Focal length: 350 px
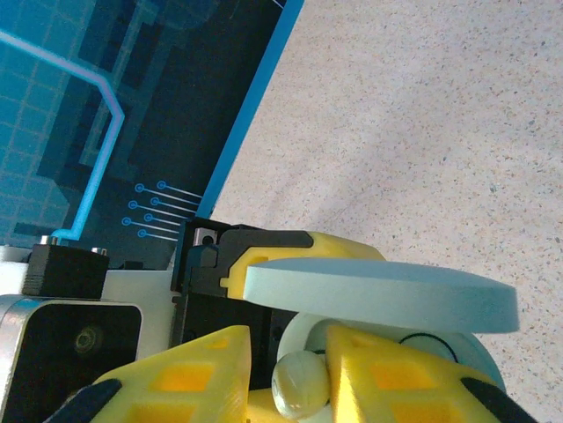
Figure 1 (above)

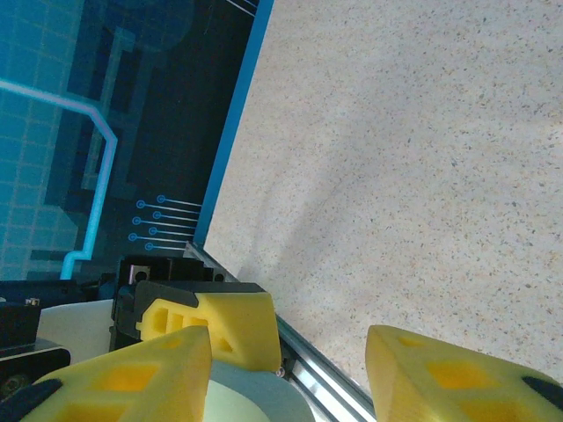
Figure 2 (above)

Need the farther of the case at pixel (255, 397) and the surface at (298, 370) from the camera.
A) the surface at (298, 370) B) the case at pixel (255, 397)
A)
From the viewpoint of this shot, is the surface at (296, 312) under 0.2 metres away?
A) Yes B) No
B)
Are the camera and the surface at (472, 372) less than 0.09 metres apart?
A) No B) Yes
B)
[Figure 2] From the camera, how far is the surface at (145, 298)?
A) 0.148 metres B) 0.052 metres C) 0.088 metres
A)
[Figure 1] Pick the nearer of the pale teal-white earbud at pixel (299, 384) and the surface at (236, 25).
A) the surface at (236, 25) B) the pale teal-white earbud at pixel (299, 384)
B)
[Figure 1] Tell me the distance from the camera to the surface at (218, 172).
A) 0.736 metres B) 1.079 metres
A)
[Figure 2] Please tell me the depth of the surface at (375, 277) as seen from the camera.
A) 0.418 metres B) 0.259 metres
A)
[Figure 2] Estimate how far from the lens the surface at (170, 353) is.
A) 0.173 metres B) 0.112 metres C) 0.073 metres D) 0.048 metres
C)
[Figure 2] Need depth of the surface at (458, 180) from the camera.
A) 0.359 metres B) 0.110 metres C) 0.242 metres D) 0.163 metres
A)
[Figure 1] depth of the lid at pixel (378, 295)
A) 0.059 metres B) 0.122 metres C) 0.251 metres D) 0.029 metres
A)
